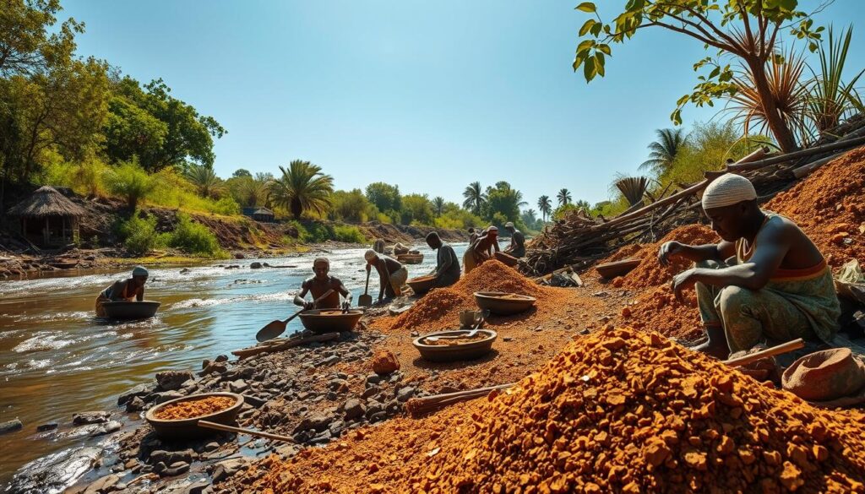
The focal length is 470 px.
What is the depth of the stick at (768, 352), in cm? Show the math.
Opposite edges: (726, 365), (804, 342)
Real size ≈ 34.6 cm
Size in pixels = √((804 − 726)² + (365 − 342)²) = 81 px
Depth = focal length × real size / size in pixels = 470 × 34.6 / 81 = 200.8 cm
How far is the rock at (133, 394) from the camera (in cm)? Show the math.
Opposite edges: (116, 400), (154, 386)
Real size ≈ 37.9 cm
Size in pixels = √((154 − 116)² + (400 − 386)²) = 40 px
Depth = focal length × real size / size in pixels = 470 × 37.9 / 40 = 445.3 cm
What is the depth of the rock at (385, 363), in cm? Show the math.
Opposite edges: (370, 364), (400, 364)
Real size ≈ 26.1 cm
Size in pixels = 400 − 370 = 30 px
Depth = focal length × real size / size in pixels = 470 × 26.1 / 30 = 408.9 cm
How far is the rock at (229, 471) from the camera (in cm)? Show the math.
Opposite edges: (211, 476), (244, 460)
Real size ≈ 22.2 cm
Size in pixels = √((244 − 211)² + (476 − 460)²) = 37 px
Depth = focal length × real size / size in pixels = 470 × 22.2 / 37 = 282.0 cm
